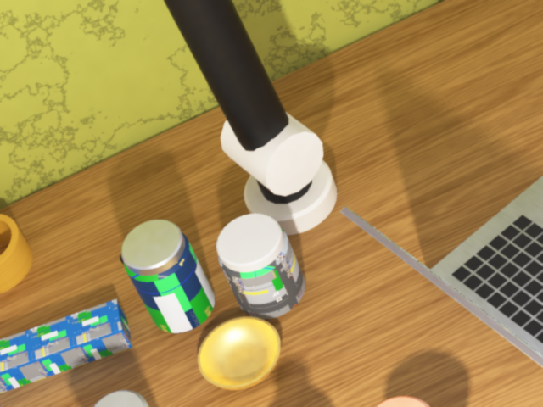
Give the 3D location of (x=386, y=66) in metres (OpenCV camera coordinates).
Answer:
(0.148, -0.177, 1.988)

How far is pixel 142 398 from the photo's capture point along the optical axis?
1587 mm

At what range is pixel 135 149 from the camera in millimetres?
2013

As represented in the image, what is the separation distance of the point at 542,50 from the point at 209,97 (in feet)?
1.426

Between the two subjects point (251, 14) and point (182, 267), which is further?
point (251, 14)

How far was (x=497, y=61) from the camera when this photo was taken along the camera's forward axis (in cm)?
193.9

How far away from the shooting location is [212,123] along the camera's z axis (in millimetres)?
2006

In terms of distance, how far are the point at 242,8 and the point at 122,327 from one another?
0.446 m

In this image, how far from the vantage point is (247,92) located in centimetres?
168.9

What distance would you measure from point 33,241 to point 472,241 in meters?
0.569

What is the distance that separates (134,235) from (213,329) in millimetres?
147

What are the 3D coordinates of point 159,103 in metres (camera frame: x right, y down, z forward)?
(-0.146, -0.130, 1.997)

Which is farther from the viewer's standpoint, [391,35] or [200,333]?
[391,35]

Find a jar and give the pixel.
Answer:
(167,275)

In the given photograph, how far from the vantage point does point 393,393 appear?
5.427 ft

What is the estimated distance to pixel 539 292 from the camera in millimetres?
1674

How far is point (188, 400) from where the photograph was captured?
172.1 cm

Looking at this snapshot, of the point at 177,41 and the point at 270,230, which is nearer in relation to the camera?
the point at 270,230
